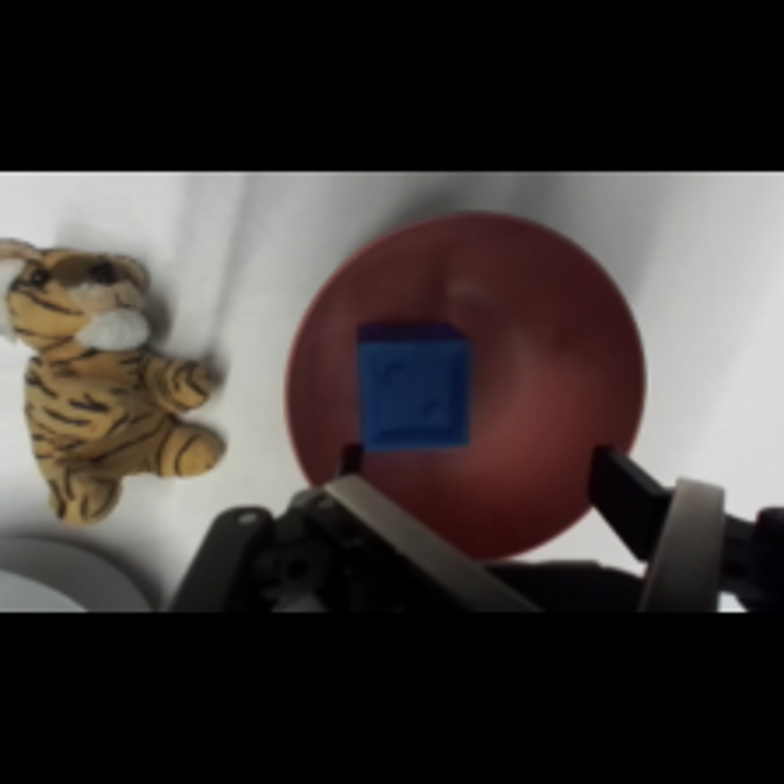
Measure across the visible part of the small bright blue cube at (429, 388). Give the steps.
Real size: about 5.0 cm
Edge pixels: (362, 388), (467, 388)
Apparent size = 467 - 362 = 105 px
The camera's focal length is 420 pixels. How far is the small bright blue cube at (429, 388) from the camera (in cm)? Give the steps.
Depth = focal length * real size / apparent size = 420 * 5.0 / 105 = 20.0 cm
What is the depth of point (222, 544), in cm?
9.2
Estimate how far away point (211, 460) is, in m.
0.250
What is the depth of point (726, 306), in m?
0.265
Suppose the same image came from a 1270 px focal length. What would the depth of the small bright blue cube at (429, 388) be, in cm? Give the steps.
Depth = focal length * real size / apparent size = 1270 * 5.0 / 105 = 60.5 cm
